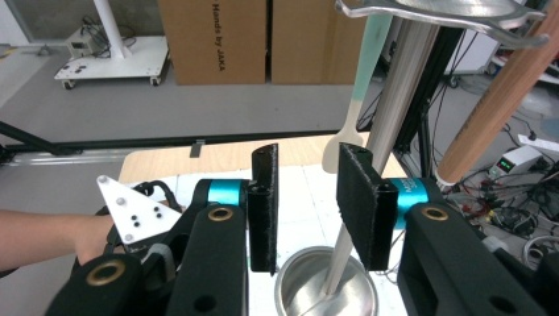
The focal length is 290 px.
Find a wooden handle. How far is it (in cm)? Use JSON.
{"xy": [501, 99], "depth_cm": 16.0}
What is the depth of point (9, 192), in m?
1.27
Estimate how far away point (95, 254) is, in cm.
32.0
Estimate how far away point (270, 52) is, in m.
1.88
